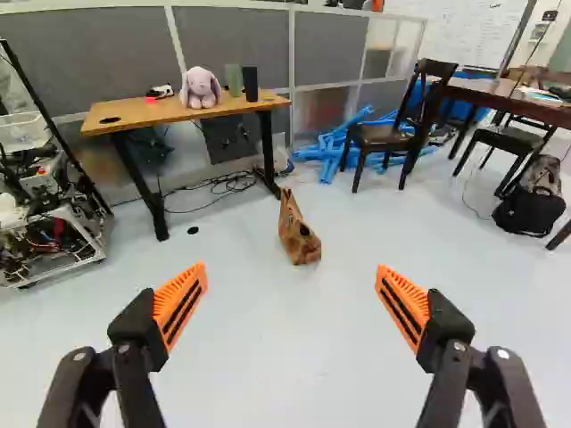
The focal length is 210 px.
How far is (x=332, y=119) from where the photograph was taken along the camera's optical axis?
2324 millimetres

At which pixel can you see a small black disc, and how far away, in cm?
[193,231], 144.0 cm

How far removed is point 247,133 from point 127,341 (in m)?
1.975

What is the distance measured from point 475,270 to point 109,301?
76.84 inches

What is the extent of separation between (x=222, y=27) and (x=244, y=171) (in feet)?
3.465

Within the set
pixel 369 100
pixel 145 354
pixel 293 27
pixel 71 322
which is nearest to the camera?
pixel 145 354

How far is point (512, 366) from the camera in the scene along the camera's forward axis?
0.302 ft

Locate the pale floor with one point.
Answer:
[285,356]

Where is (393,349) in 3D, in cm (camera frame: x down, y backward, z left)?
(53.1, -89.0, -41.9)

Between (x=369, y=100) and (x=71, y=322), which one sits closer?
(x=71, y=322)

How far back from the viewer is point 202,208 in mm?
1638

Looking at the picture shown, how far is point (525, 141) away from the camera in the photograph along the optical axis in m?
1.567

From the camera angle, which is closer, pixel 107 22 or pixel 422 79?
pixel 107 22

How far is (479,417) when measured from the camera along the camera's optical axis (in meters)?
0.691

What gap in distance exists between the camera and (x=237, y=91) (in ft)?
4.117

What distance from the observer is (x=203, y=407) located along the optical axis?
2.436 feet

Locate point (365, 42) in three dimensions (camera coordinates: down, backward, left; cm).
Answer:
(-174.8, -203.2, -69.8)

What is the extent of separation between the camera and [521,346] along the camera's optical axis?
88.2 centimetres

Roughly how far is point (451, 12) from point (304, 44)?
3.668 meters
